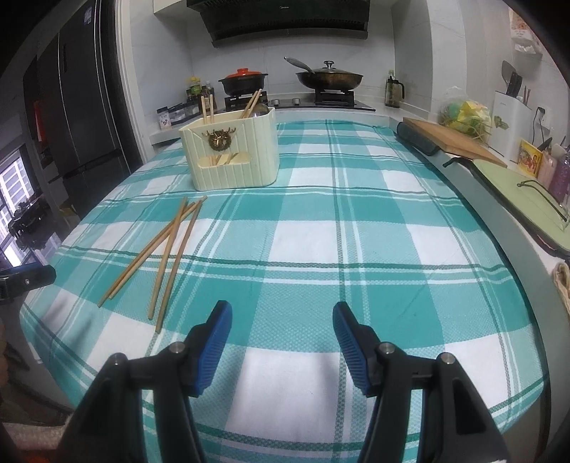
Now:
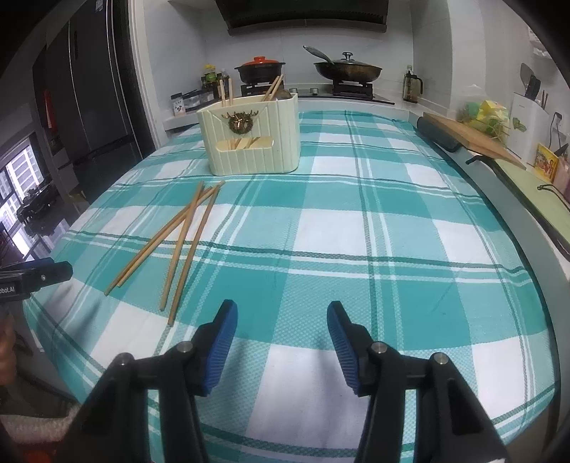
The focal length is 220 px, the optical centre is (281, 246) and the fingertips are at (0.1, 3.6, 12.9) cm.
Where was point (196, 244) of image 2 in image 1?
[180, 258]
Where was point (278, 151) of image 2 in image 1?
[256, 165]
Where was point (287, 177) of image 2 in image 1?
[265, 191]
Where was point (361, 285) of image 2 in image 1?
[331, 291]
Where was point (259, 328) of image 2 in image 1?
[236, 333]
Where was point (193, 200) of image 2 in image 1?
[178, 216]
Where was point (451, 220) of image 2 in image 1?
[426, 223]
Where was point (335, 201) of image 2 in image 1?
[309, 211]
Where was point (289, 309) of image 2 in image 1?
[263, 315]
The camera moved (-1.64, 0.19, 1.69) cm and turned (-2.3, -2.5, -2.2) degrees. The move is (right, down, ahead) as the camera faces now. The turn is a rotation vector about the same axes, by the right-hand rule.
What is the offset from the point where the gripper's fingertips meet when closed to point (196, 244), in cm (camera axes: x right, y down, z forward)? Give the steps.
In image 1: (180, 258)
Lens distortion: small
Corrected for the turn = (180, 258) rotated by (2.3, 2.5, 2.2) degrees = (191, 245)
Parallax in x = 191 - 196 = -5 px, too small to triangulate
Depth by eye ~ 23.8 cm
Right of the camera ~ -9.6 cm
Down from the camera ~ -0.2 cm
From the fingertips = (right, down, depth) - fingertips = (-9.6, -0.2, 23.8) - (0.1, 3.6, 12.9) = (-9.7, -3.8, 10.9) cm
Would the fingertips close on that exact spot? no
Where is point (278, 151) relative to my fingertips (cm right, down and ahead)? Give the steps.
In image 1: (256, 165)
Lens distortion: small
Corrected for the turn = (256, 165) rotated by (2.3, 2.5, 2.2) degrees = (269, 154)
Parallax in x = 269 - 278 = -9 px, too small to triangulate
Depth by eye ~ 32.0 cm
Right of the camera ~ -0.4 cm
Down from the camera ~ -14.9 cm
From the fingertips = (right, down, depth) - fingertips = (-0.4, -14.9, 32.0) - (0.1, 3.6, 12.9) = (-0.5, -18.5, 19.1) cm
Would the fingertips close on that exact spot? no
